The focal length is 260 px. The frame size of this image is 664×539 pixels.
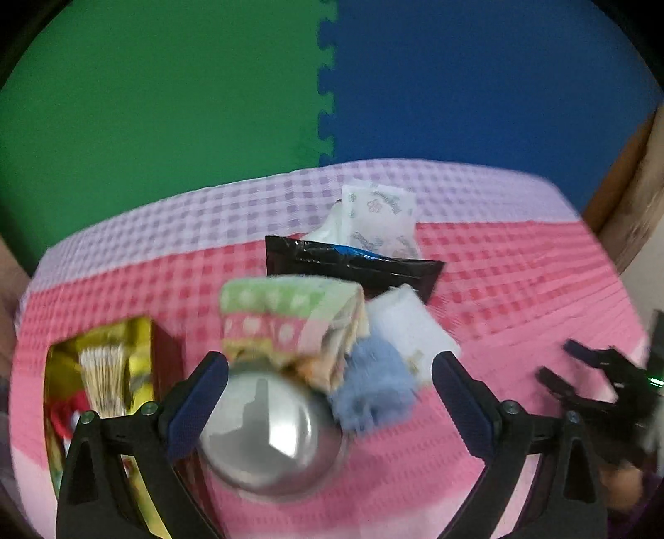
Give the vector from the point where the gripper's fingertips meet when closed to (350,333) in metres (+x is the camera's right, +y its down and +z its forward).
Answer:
(0.013, -0.002, 0.031)

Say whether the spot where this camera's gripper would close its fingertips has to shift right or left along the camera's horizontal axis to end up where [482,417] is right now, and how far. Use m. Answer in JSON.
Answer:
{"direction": "right", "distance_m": 0.047}

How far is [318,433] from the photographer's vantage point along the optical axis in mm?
139

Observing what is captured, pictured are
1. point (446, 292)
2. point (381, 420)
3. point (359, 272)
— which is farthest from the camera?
point (446, 292)

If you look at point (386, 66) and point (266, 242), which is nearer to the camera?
point (266, 242)

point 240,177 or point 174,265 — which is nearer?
point 174,265

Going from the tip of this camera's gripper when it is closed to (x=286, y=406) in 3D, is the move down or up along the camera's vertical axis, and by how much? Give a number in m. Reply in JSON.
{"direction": "down", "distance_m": 0.039}

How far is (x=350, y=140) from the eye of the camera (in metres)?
0.347

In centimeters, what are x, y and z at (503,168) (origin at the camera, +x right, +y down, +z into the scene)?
(36.0, -23.9, 40.7)

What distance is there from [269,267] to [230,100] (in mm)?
242

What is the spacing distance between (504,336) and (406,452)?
146 mm

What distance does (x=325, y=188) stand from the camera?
1.095ft

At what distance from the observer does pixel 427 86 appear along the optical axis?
28.1 centimetres

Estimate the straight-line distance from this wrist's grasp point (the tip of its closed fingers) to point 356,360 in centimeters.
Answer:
3.1

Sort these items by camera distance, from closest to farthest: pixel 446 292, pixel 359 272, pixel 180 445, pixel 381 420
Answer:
pixel 180 445
pixel 381 420
pixel 359 272
pixel 446 292

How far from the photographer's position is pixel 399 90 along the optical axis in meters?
0.288

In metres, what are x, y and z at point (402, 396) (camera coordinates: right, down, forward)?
(0.045, 0.071, 0.143)

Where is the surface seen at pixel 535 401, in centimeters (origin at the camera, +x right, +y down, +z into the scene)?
(19.5, 11.4, 16.5)

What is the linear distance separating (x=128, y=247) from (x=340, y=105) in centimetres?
35.8

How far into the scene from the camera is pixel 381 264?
211 mm

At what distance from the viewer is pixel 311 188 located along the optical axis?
334 millimetres

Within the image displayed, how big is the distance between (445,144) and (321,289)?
37.5 cm

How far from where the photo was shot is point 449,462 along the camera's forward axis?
146 millimetres

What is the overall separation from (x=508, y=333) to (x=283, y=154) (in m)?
0.373

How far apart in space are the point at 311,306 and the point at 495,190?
40.7 centimetres

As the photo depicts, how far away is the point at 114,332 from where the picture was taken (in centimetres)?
16.4

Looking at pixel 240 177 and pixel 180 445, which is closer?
pixel 180 445
